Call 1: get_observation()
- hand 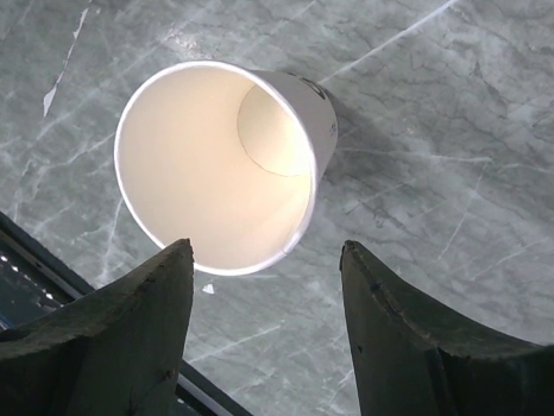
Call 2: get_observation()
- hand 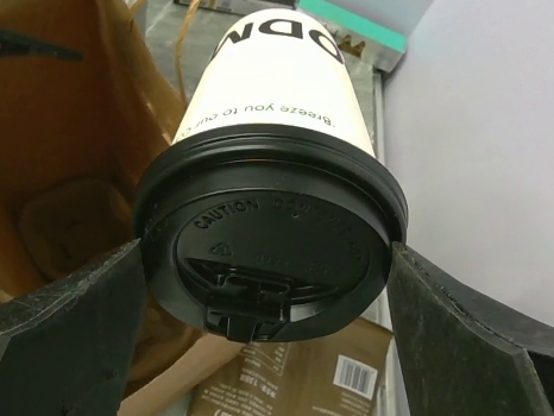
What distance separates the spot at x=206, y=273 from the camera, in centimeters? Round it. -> That's 15 centimetres.
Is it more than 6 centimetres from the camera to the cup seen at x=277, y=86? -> Yes.
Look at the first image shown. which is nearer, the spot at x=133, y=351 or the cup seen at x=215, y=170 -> Pretty sure it's the spot at x=133, y=351.
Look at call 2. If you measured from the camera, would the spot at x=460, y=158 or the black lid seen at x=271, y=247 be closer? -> The closer one is the black lid seen at x=271, y=247.
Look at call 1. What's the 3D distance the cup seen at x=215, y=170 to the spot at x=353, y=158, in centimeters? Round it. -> About 8 centimetres.
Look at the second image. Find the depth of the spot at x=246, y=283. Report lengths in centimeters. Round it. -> It's about 15 centimetres away.
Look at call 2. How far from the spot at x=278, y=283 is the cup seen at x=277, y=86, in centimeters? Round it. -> Just about 6 centimetres.
